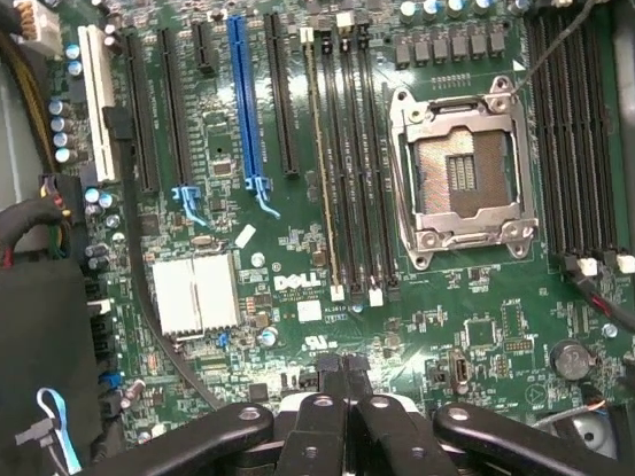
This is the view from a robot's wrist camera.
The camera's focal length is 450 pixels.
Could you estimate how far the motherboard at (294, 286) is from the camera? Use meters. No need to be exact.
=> 0.26 meters.
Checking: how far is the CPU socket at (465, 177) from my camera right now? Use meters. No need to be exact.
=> Maybe 0.26 meters.
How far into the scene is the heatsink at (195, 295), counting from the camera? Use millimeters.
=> Roughly 258 millimeters from the viewpoint.
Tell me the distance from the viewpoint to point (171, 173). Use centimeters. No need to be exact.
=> It's roughly 26 centimeters from the lens.
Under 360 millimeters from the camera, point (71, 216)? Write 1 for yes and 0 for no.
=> 1
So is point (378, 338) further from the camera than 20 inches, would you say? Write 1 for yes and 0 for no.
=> 0
